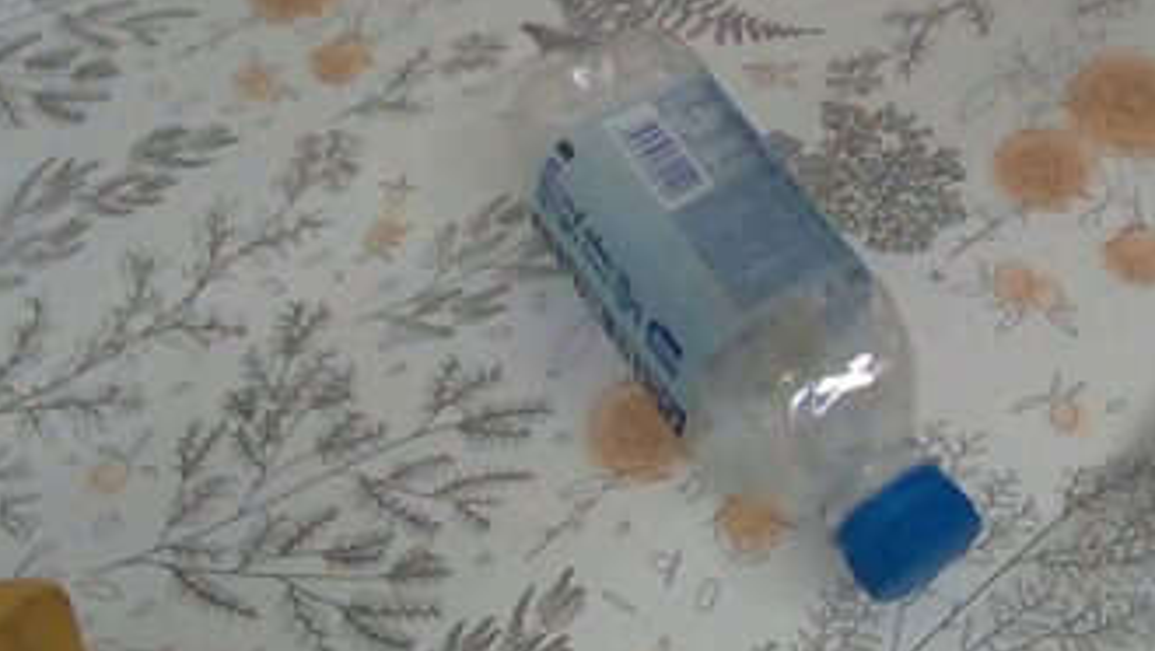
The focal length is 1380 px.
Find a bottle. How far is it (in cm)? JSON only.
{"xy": [740, 306], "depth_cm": 33.3}
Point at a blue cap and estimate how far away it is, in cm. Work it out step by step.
Location: (911, 523)
Endpoints: (856, 572), (961, 490)
Apparent size = √((961 − 856)² + (572 − 490)²) = 133 px
Real size ≈ 3.1 cm
Depth = focal length × real size / apparent size = 1380 × 3.1 / 133 = 32.2 cm
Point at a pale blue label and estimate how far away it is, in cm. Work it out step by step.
Location: (680, 225)
Endpoints: (593, 302), (772, 161)
Apparent size = √((772 − 593)² + (302 − 161)²) = 228 px
Real size ≈ 5.9 cm
Depth = focal length × real size / apparent size = 1380 × 5.9 / 228 = 35.7 cm
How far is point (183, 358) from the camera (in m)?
0.38
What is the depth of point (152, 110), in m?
0.43
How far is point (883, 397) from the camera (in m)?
0.34
